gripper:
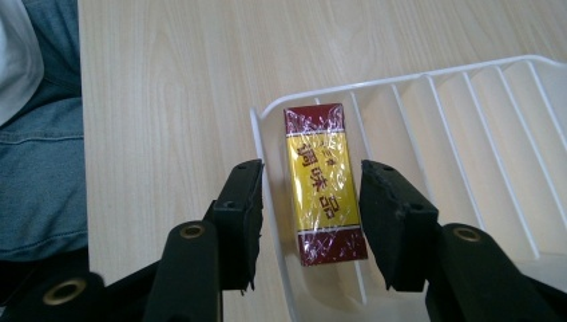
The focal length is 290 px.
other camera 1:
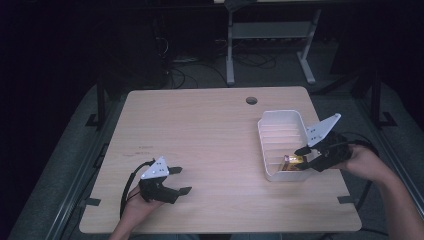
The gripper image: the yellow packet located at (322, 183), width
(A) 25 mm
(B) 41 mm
(A) 25 mm
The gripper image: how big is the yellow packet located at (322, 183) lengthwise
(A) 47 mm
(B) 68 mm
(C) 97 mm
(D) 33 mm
(B) 68 mm
